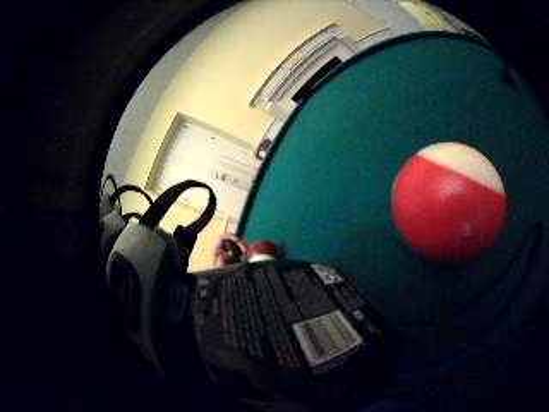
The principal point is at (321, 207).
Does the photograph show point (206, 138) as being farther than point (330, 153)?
Yes

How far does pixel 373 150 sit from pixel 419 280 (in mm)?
148

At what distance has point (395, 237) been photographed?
0.328 feet

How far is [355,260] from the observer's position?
0.390 feet

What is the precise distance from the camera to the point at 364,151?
0.549ft

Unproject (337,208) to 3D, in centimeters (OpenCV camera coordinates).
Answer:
(1.8, 0.1, 16.6)

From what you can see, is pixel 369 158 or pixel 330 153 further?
pixel 330 153

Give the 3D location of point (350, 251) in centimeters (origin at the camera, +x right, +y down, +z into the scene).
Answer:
(2.7, 4.1, 12.7)

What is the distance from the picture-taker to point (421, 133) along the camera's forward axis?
11.2 centimetres

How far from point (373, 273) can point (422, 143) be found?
132 mm

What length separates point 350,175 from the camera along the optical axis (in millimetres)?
169

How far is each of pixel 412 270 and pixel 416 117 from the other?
0.168 meters

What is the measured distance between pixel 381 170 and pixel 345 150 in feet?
0.279

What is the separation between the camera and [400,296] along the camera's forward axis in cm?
7.8

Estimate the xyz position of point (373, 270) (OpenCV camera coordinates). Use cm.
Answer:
(4.2, 5.1, 10.3)

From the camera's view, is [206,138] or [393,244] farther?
[206,138]

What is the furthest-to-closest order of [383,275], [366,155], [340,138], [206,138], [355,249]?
[206,138]
[340,138]
[366,155]
[355,249]
[383,275]

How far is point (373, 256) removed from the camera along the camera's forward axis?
0.355 ft

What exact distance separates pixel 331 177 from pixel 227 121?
2.149 metres

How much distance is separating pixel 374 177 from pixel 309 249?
11.6 centimetres

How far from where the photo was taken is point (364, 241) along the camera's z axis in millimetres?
121

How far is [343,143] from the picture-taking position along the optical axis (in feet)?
0.697

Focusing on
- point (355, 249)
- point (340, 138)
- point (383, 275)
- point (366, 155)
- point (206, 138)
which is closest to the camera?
point (383, 275)
